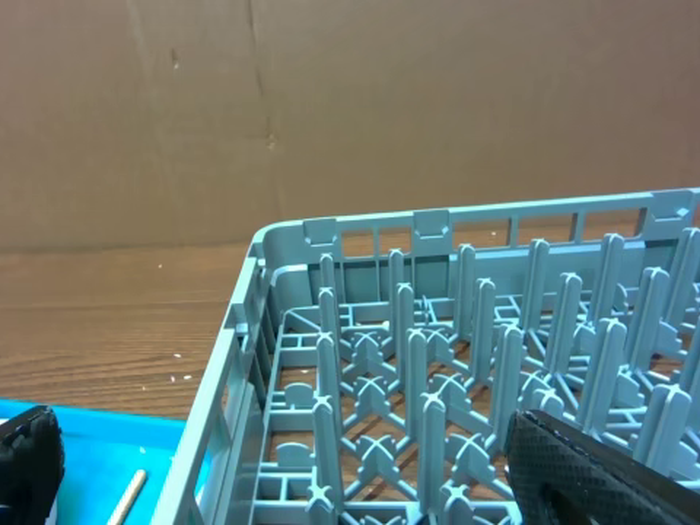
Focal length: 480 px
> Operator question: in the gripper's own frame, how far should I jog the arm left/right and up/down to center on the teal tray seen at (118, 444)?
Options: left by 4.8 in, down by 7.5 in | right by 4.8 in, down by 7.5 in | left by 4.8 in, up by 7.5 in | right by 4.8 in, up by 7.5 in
left by 4.8 in, down by 7.5 in
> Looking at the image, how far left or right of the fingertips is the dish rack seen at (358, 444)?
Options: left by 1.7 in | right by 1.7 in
right by 1.7 in
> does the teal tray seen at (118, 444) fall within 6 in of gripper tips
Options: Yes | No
No
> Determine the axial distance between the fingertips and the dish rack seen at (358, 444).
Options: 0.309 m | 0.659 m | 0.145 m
0.145 m
